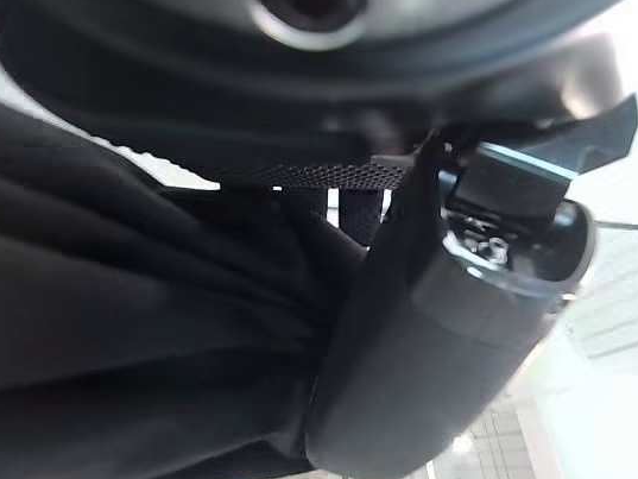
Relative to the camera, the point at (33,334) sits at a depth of 7.0 cm.
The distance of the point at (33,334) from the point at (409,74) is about 7.9 cm.
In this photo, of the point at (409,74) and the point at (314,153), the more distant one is the point at (314,153).
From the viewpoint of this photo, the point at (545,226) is 6.0 cm away.
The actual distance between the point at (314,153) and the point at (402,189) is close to 1.8 cm.
